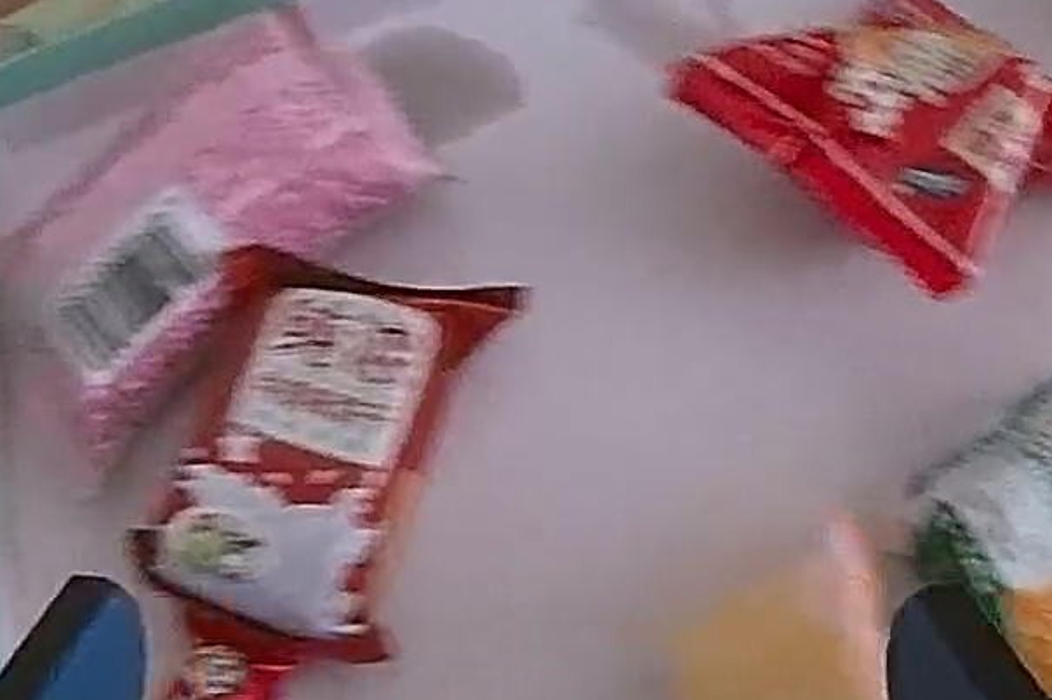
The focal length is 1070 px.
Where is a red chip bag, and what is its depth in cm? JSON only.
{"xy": [903, 129], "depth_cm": 19.3}
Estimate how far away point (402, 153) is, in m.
0.226
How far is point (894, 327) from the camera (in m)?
0.218
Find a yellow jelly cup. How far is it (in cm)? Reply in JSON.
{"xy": [772, 657], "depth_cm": 16.4}
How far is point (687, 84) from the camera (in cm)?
21.0
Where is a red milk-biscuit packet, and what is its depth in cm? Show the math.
Pixel: (312, 443)
Edges: (250, 642), (375, 281)
Size in the image = √((375 - 250)² + (642 - 281)²) = 382 px
Actual size ≈ 7.4 cm
Depth = focal length · actual size / size in the image = 1070 · 7.4 / 382 = 20.7 cm
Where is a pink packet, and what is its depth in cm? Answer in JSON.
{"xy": [211, 217], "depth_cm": 21.0}
